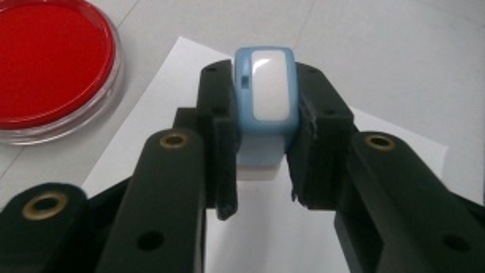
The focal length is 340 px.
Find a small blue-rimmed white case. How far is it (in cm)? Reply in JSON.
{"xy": [265, 76], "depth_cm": 9.7}
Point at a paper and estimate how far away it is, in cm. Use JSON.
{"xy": [278, 270], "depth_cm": 13.5}
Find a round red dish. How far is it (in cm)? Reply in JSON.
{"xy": [26, 54], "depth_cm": 15.5}
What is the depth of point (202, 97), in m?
0.093
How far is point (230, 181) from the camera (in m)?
0.089
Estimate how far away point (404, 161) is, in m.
0.072
